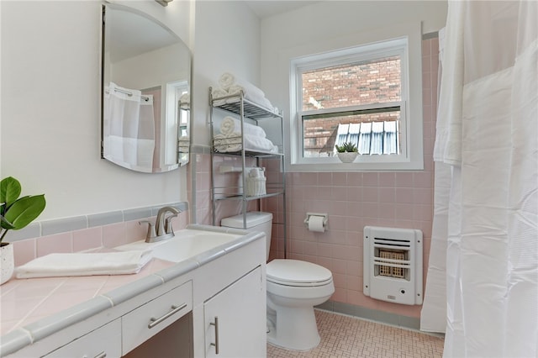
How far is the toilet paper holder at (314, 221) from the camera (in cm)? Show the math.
Edges: (304, 221), (327, 221)
True size ≈ 18.6 cm
Size in the image = 327 - 304 = 23 px
Focal length ≈ 260 px
Depth = focal length * true size / size in the image = 260 * 18.6 / 23 = 210.3 cm
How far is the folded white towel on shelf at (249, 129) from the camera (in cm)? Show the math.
Edges: (219, 129), (265, 132)
True size ≈ 29.3 cm
Size in the image = sqrt((265 - 219)^2 + (132 - 129)^2) = 46 px
Depth = focal length * true size / size in the image = 260 * 29.3 / 46 = 165.6 cm
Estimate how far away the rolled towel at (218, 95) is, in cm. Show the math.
Edges: (217, 88), (217, 105)
True size ≈ 11.5 cm
Size in the image = 105 - 88 = 17 px
Depth = focal length * true size / size in the image = 260 * 11.5 / 17 = 175.9 cm
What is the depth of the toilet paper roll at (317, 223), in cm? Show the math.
Edges: (307, 223), (325, 223)
True size ≈ 13.5 cm
Size in the image = 325 - 307 = 18 px
Depth = focal length * true size / size in the image = 260 * 13.5 / 18 = 195.0 cm
